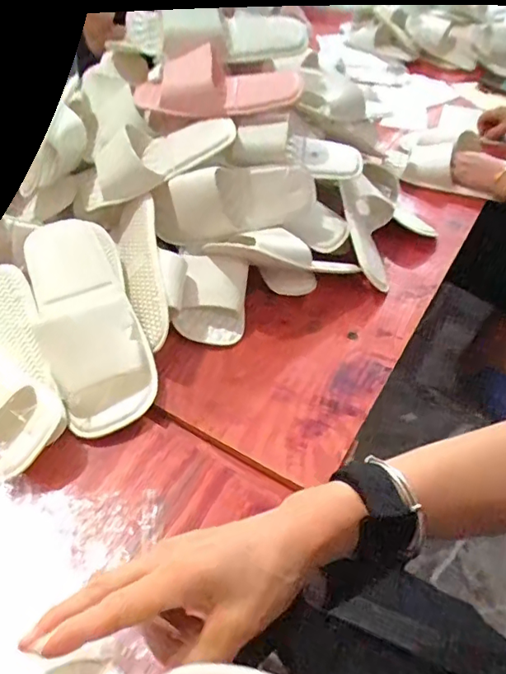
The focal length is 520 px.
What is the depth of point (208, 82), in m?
0.69
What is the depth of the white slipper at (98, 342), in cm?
60.3
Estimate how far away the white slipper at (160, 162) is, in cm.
70.3
